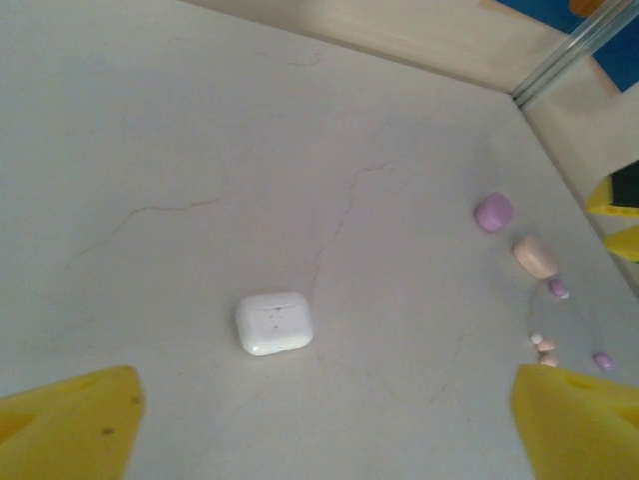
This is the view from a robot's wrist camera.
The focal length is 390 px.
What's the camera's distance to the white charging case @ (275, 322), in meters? 0.288 m
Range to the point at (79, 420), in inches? 2.8 in
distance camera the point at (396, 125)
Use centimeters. 53.5 cm
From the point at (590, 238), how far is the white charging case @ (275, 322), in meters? 0.593 m
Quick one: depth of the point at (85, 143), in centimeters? 31.2 cm
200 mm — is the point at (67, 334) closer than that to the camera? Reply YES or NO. NO
